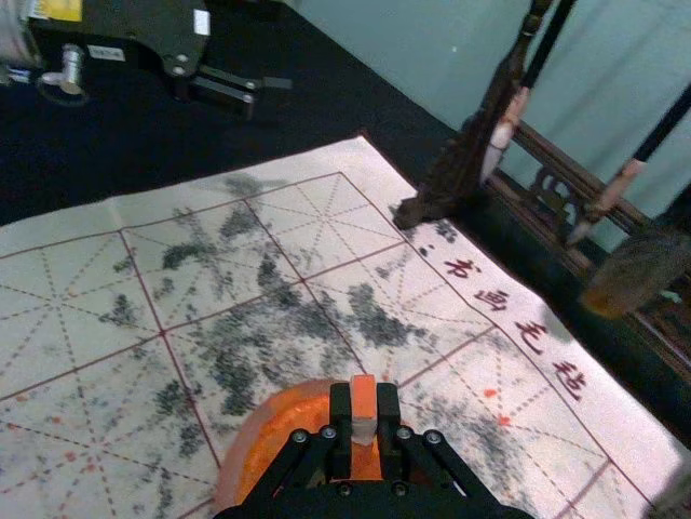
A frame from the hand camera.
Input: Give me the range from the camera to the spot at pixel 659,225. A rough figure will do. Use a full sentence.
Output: The z-distance from the camera to the spot at pixel 659,225 is 21 centimetres.
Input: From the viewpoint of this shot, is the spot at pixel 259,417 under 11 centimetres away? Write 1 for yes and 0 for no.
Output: 0
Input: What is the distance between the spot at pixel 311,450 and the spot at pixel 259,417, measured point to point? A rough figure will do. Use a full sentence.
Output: The distance of the spot at pixel 311,450 from the spot at pixel 259,417 is about 9 centimetres.
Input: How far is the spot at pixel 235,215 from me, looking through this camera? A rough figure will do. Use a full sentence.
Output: Along the camera's viewing axis, the spot at pixel 235,215 is 34 centimetres out.
